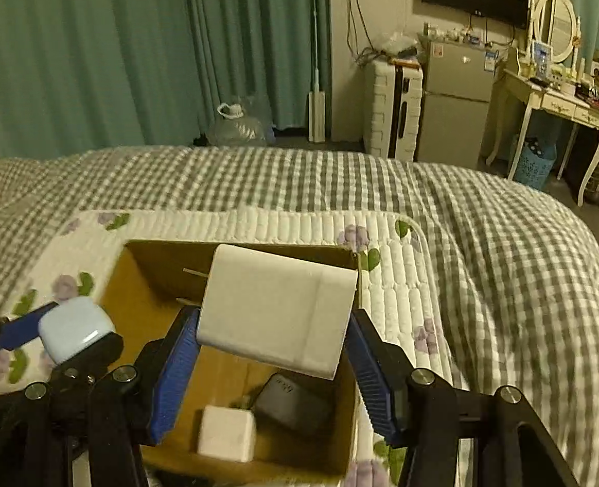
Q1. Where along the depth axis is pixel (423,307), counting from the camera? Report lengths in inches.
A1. The camera sees pixel (423,307) at a depth of 12.9 in.

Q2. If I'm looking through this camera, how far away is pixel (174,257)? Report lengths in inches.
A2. The depth of pixel (174,257) is 11.3 in.

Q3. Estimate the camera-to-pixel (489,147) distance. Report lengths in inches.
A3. The distance from the camera to pixel (489,147) is 71.5 in.

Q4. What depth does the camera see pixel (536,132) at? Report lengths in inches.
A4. From the viewpoint of this photo, pixel (536,132) is 61.7 in away.

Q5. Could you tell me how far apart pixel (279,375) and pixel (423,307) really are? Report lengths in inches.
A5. In the real scene, pixel (279,375) and pixel (423,307) are separated by 6.8 in, point to point.

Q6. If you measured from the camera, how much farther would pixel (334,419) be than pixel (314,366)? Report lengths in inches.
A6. Pixel (334,419) is more remote from the camera than pixel (314,366) by 5.7 in.

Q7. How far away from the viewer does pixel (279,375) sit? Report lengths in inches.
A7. The z-distance from the camera to pixel (279,375) is 10.5 in.

